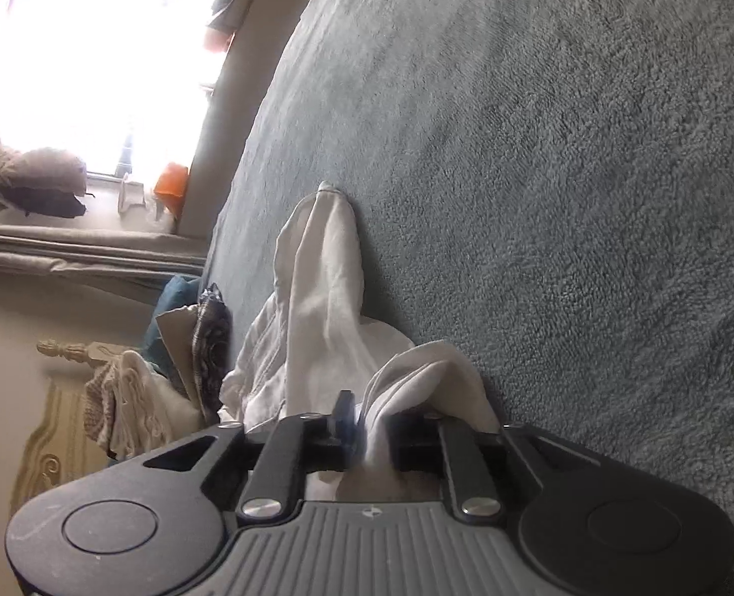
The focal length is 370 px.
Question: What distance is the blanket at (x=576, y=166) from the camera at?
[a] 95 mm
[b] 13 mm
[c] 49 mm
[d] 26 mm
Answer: a

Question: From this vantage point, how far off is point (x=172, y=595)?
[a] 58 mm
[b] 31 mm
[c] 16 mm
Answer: b

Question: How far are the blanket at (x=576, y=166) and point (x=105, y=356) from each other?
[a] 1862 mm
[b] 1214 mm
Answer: a

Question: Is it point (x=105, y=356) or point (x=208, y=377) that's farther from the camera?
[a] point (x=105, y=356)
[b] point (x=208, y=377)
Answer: a

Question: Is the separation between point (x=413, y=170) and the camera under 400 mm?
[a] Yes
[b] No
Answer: a

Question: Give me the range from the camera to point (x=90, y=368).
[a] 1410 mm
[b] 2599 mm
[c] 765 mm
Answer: a

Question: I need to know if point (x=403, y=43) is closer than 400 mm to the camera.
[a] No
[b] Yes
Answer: b

